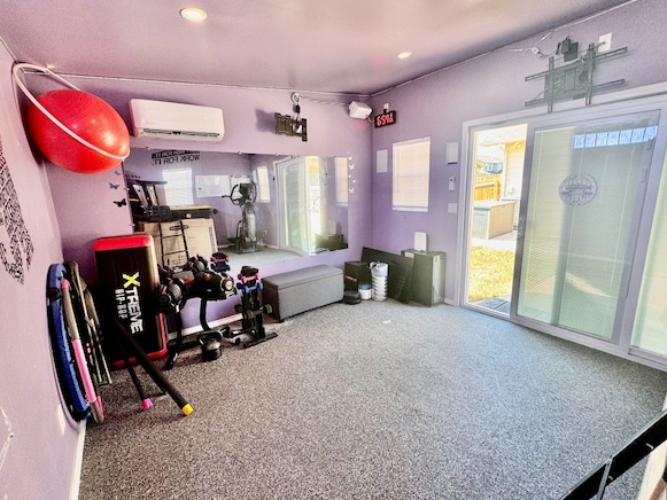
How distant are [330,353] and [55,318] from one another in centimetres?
184

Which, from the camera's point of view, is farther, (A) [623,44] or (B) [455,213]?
(B) [455,213]

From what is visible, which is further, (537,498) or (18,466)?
(537,498)

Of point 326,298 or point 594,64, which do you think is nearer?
point 594,64

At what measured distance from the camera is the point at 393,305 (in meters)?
3.71

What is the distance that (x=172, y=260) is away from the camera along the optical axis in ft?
10.0

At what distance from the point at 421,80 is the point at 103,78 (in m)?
3.01

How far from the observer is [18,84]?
1.94 m

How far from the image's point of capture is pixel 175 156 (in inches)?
116

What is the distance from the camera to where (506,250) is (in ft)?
17.9

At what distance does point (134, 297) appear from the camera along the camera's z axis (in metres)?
2.54

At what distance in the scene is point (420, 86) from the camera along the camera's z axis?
11.3 ft

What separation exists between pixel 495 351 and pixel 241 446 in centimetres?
207

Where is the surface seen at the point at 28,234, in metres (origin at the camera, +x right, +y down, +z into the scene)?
(-1.56, -0.08, 1.63)

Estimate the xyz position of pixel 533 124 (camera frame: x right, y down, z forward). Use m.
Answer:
(1.74, -1.10, 2.70)

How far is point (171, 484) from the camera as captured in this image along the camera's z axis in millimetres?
1583

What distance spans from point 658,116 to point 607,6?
830 mm

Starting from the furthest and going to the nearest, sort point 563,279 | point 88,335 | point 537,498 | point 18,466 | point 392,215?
point 392,215 > point 563,279 > point 88,335 > point 537,498 > point 18,466

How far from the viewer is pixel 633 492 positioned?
4.73 ft

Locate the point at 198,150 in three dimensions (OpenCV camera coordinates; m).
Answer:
(-1.30, -0.95, 3.02)

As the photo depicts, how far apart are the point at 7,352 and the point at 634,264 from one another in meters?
3.60

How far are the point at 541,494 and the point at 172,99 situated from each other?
373 cm

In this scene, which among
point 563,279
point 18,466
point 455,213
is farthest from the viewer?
point 455,213
